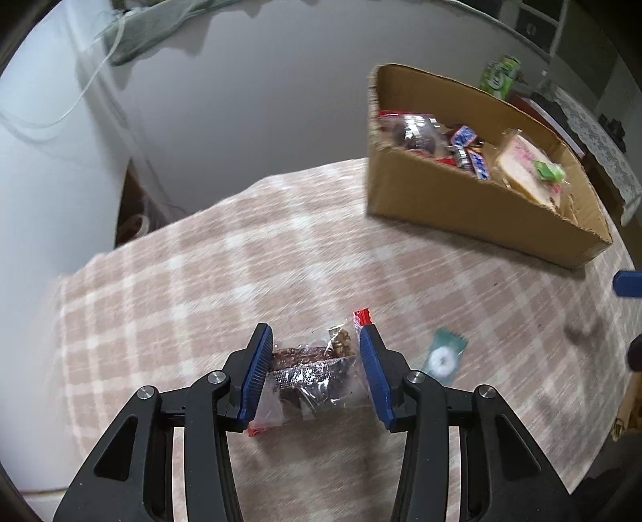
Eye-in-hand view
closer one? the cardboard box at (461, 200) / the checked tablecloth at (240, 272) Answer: the cardboard box
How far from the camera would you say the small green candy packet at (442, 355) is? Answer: about 129 millimetres
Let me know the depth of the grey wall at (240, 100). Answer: about 446 millimetres
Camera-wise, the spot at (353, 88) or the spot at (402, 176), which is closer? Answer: the spot at (402, 176)
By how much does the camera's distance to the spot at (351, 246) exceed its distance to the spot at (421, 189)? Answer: about 31 millimetres
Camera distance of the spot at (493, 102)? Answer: about 176 millimetres
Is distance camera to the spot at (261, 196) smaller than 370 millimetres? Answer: yes
